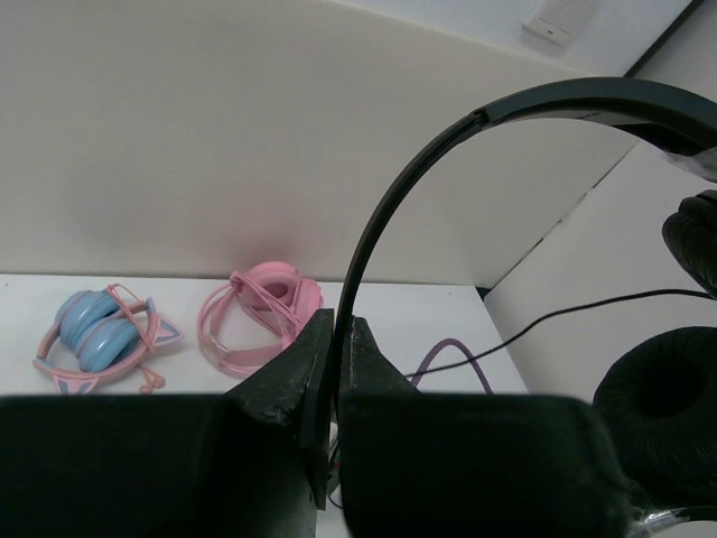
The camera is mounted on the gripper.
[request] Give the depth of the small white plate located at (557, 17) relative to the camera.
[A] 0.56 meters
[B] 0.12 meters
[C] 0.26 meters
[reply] A
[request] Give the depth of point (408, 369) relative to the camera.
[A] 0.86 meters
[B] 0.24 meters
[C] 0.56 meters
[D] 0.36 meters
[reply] A
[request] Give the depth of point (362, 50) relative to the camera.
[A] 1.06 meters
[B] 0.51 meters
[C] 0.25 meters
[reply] B
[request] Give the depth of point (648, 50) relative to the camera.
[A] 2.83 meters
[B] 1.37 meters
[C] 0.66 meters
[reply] C
